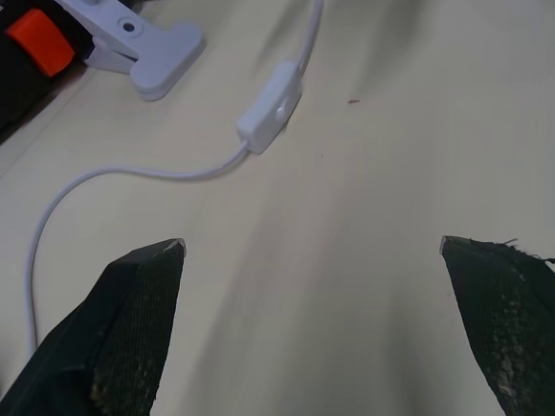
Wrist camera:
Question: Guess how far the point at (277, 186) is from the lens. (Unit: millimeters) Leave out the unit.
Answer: 214

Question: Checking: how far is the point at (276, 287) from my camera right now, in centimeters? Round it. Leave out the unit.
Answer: 18

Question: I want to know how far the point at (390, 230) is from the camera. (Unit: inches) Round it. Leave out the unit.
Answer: 7

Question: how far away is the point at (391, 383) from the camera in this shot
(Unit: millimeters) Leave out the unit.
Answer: 149

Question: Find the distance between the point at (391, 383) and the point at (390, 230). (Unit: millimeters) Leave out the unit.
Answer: 70

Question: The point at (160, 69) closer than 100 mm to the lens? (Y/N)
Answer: N.

